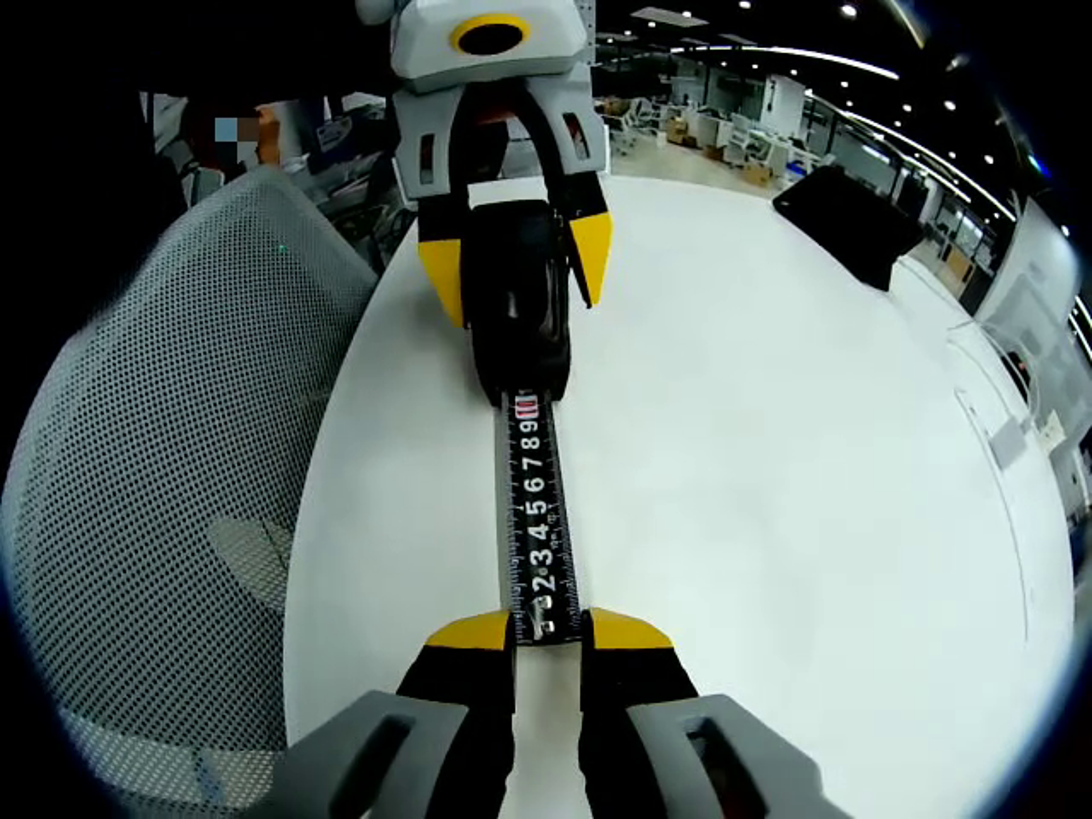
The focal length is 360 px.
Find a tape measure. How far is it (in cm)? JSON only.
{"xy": [543, 598], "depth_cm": 11.6}
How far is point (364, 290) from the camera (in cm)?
27.5
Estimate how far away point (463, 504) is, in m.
0.154
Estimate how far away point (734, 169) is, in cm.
285.5
